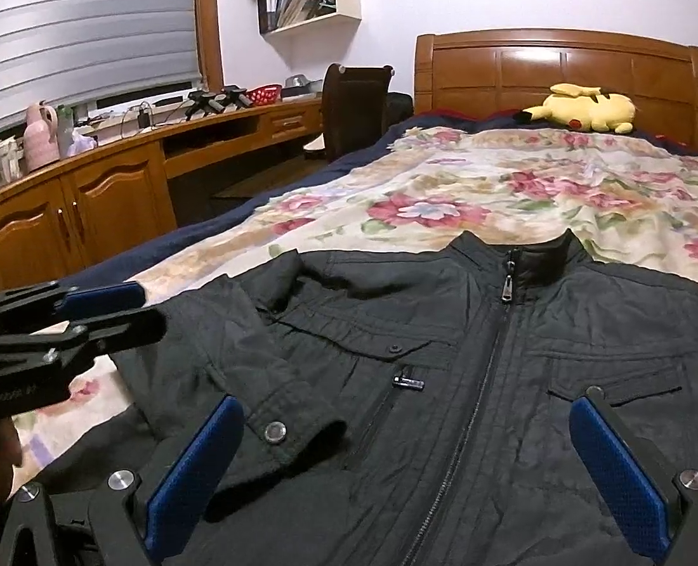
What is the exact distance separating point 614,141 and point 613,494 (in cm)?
145.3

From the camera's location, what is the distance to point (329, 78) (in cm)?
118.3

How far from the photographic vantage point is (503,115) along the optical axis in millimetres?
1378

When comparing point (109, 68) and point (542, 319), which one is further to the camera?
point (109, 68)

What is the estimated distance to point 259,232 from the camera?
26.53 inches

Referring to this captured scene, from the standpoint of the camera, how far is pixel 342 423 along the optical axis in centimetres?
24.8

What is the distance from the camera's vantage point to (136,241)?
45.93 inches

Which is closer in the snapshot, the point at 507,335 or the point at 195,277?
the point at 507,335

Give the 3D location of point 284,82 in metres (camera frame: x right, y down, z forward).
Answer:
(-0.421, -1.194, 2.133)

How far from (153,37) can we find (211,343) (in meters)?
1.819

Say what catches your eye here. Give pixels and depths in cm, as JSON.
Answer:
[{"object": "folded-in sleeve", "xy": [257, 360], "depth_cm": 30.6}, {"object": "bed", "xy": [632, 207], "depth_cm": 58.3}, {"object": "headboard", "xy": [562, 74], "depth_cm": 133.3}]

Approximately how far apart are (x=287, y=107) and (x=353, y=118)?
459 mm

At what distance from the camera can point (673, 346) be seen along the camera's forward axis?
9.48 inches

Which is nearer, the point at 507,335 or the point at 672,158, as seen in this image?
the point at 507,335

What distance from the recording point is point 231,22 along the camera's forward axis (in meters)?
1.712

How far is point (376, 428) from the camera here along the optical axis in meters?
0.249

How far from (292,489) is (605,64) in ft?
5.996

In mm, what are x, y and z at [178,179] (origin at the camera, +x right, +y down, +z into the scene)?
(-637, -376, 1322)
